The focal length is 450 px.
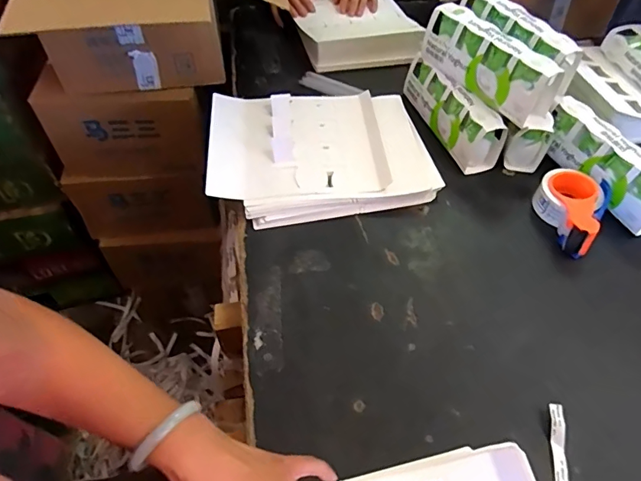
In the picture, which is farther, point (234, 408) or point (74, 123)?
point (74, 123)

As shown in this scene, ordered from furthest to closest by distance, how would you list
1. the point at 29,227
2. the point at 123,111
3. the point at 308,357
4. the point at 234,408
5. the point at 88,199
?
the point at 29,227 → the point at 88,199 → the point at 123,111 → the point at 234,408 → the point at 308,357

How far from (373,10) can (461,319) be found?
81.8cm

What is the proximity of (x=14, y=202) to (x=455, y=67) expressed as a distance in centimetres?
112.3

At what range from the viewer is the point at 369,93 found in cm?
90.0

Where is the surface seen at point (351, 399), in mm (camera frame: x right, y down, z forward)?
(41, 202, 570)

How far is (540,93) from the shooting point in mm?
747

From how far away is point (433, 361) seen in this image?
0.607 meters

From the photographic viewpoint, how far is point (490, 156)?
2.710 feet

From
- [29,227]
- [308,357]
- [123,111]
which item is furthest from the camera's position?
[29,227]

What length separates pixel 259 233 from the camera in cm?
74.0

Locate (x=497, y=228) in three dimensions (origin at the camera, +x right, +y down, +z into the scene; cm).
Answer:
(30.2, -2.0, 75.4)

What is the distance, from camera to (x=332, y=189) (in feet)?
2.483

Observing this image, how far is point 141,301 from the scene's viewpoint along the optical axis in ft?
5.109

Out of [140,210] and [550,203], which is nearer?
[550,203]

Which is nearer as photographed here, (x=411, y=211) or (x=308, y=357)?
(x=308, y=357)

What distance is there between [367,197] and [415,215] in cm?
8.8

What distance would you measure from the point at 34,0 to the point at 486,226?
827mm

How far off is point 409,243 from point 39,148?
2.919 ft

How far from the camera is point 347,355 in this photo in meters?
0.611

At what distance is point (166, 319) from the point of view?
1544 millimetres

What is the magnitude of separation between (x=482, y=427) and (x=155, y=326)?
126.1cm

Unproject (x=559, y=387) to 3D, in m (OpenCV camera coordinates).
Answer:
(0.315, 0.194, 0.576)
